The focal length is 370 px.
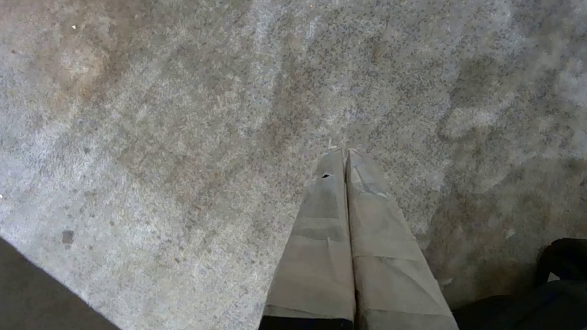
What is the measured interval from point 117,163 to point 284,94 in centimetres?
26.4

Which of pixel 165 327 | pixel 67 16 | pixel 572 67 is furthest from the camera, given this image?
pixel 165 327

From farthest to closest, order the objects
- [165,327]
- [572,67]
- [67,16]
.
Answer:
1. [165,327]
2. [67,16]
3. [572,67]

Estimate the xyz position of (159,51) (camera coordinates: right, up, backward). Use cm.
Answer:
(-18.4, 15.6, -52.4)

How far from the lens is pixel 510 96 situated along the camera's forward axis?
19.38 inches

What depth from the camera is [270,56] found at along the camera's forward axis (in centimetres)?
51.2

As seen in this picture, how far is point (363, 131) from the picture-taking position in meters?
0.514

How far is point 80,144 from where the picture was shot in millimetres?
551

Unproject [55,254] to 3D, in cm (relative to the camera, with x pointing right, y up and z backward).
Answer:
(-36.7, -13.9, -57.7)

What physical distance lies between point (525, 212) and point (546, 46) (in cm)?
22.8

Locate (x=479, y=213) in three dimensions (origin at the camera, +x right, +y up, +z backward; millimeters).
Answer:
(267, -69, -516)

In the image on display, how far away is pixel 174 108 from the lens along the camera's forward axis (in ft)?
1.745

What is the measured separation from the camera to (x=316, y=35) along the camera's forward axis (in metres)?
0.504

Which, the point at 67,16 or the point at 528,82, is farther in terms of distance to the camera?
the point at 67,16

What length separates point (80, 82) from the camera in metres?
0.539

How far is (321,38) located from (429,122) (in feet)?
0.615

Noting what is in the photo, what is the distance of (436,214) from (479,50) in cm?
23.1

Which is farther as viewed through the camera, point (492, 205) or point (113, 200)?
point (113, 200)

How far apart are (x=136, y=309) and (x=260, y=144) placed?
0.326 metres

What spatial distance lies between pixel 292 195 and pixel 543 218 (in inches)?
14.20

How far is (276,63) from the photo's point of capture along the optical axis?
513 millimetres

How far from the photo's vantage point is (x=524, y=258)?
51.9 cm

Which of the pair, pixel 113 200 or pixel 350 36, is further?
pixel 113 200
